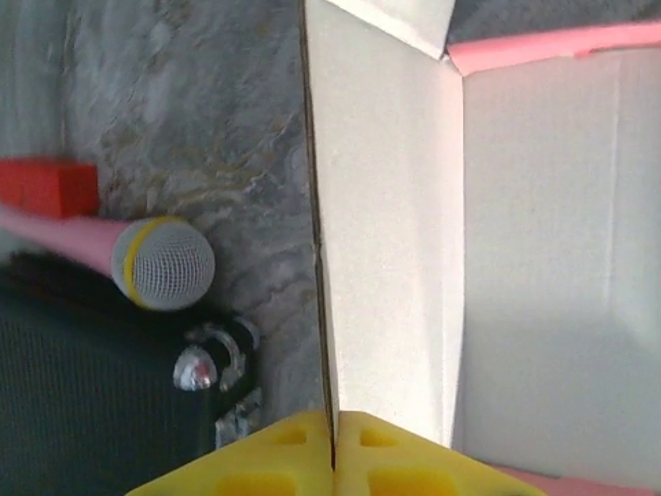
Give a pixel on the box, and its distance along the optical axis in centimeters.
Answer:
[592,254], 22.3 centimeters

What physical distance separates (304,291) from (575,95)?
0.164 meters

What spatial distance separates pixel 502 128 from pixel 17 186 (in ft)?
0.943

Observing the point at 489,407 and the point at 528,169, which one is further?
the point at 489,407

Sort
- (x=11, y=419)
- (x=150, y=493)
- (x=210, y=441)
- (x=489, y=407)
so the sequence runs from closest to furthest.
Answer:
(x=150, y=493) → (x=489, y=407) → (x=210, y=441) → (x=11, y=419)

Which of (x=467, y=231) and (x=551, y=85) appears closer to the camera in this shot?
(x=551, y=85)

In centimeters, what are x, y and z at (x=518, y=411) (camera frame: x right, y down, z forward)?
(8.7, 7.6, 25.1)

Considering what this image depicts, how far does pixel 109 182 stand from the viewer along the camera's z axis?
33.8cm

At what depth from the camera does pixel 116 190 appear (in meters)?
0.338

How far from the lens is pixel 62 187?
0.319 metres

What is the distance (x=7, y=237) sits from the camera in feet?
1.302

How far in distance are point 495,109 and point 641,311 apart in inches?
4.02

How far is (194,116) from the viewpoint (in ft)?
0.979

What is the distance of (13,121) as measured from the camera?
1.188 ft

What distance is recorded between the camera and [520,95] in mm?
221

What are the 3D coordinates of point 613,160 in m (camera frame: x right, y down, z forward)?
(0.112, -0.035, 0.212)

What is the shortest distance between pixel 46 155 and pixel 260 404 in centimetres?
21.8

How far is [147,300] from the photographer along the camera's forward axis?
284mm
